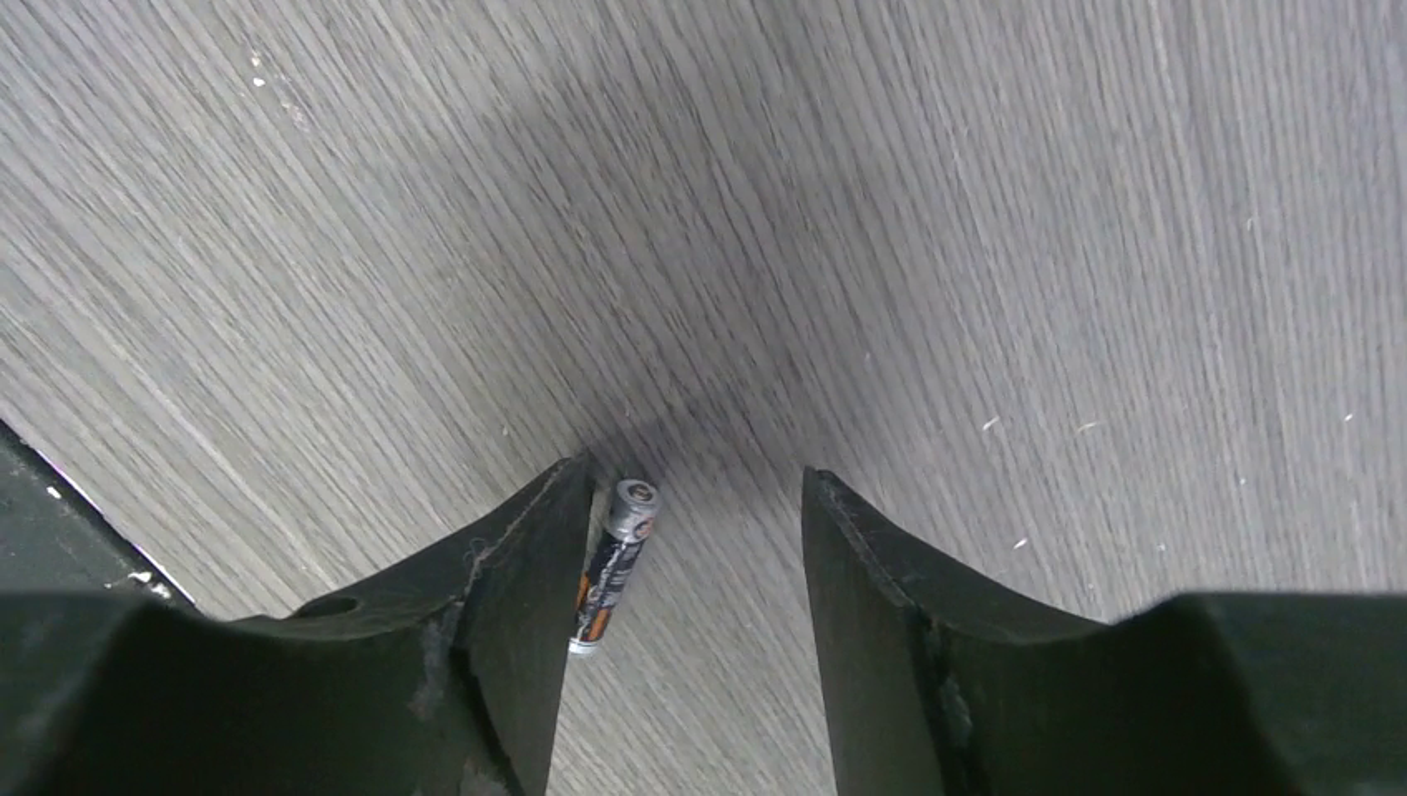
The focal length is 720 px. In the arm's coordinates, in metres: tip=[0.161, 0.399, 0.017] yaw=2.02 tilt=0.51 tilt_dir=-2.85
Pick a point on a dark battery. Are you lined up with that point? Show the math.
Dark battery: at (628, 529)
Where the gripper would land: (691, 470)
Gap right in the image ≈ -0.014 m
Gap up in the image ≈ -0.011 m
Image right, in the arm's axes = (cos(yaw), sin(yaw)) = (cos(2.02), sin(2.02)) = (-0.434, 0.901)
Image up, in the arm's axes = (-sin(yaw), cos(yaw)) = (-0.901, -0.434)
Move = gap right × image right + gap up × image up = -0.014 × (-0.434, 0.901) + (-0.011) × (-0.901, -0.434) = (0.016, -0.008) m
Goal = tip + move = (0.161, 0.399) + (0.016, -0.008) = (0.177, 0.391) m
Length of the move = √(0.016² + (-0.008)²) = 0.018 m
Lined up (within 0.02 m)? 0.018 < 0.02, so yes
